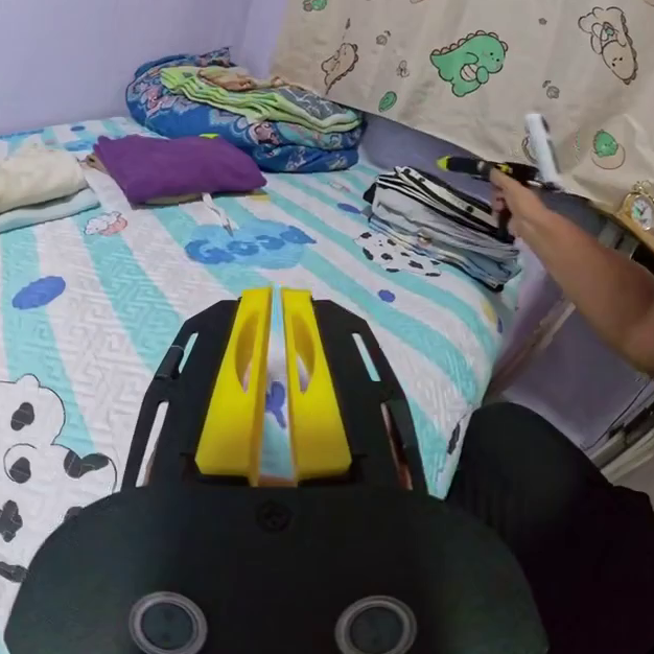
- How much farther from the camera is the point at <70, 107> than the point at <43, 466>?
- Looks like 24.4 inches.
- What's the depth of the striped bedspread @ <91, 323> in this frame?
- Approximately 11.5 inches.
